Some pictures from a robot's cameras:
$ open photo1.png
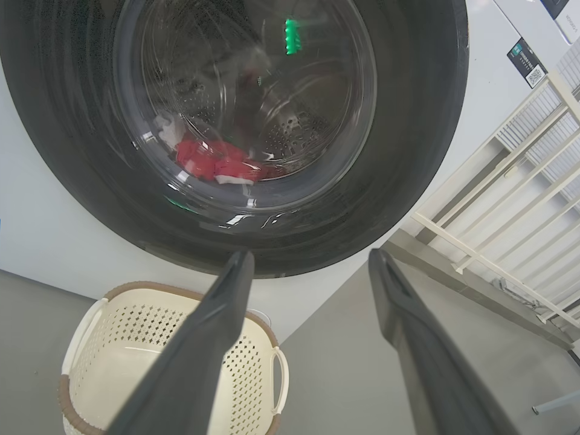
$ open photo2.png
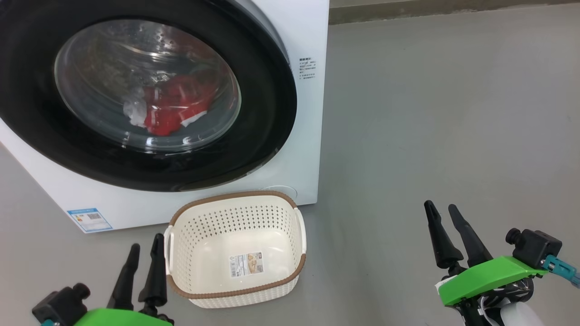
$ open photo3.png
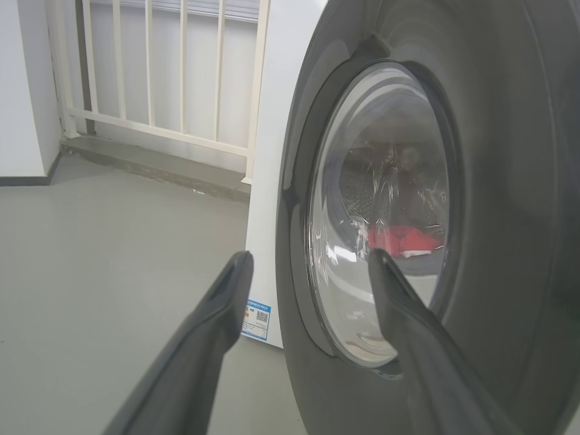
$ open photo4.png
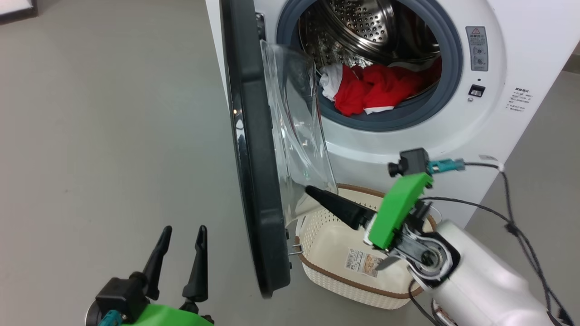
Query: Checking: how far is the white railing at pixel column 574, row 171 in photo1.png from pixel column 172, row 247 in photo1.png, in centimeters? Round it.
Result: Straight line: 189 cm.
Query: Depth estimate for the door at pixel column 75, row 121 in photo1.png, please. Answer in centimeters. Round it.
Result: Depth: 34 cm.
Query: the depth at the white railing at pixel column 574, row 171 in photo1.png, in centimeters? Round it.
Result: Maybe 136 cm.
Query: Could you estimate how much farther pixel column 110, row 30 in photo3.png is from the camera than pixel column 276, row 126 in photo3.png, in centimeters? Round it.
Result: Roughly 87 cm.
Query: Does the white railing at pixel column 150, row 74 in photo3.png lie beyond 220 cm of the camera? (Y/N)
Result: N
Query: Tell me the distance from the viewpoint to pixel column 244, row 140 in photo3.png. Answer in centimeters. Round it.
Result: 137 cm, roughly.
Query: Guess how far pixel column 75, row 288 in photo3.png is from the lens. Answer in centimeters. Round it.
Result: I'd estimate 83 cm.
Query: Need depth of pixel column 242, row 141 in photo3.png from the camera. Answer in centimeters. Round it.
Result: 138 cm, roughly.
